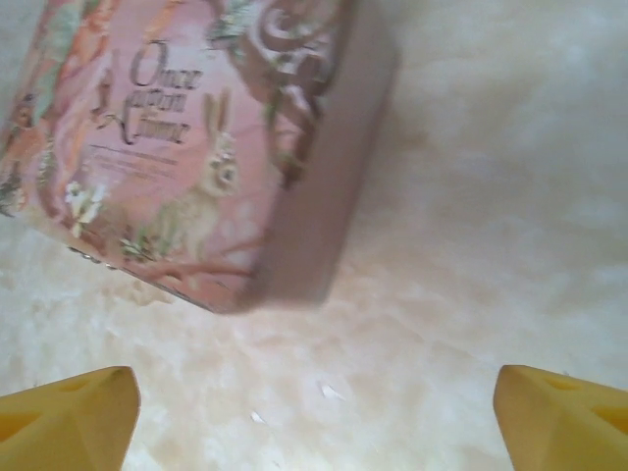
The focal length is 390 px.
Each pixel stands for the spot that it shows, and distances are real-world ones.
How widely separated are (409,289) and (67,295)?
0.30m

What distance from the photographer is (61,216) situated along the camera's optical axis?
0.726ft

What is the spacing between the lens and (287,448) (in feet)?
0.74

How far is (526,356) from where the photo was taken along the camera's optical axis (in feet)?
0.60

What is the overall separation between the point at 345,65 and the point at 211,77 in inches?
2.57

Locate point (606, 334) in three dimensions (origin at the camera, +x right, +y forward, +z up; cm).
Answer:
(13.0, 17.0, -4.2)

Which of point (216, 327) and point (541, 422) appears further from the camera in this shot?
point (216, 327)

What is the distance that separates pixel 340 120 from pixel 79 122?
0.527 ft

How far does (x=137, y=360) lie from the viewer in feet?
0.95

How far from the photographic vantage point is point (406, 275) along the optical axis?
21.3 centimetres

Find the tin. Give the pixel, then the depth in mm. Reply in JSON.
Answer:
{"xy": [177, 147], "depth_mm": 188}

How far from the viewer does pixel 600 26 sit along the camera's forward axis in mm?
193

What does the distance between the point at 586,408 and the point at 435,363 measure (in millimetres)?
134

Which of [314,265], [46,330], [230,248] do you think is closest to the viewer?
[230,248]

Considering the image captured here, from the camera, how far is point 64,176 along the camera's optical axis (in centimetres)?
22.8

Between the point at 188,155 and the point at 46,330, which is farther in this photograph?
the point at 46,330

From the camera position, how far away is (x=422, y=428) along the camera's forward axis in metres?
0.20

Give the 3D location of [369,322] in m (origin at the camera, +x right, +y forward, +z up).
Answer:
(0.031, 0.218, -0.047)
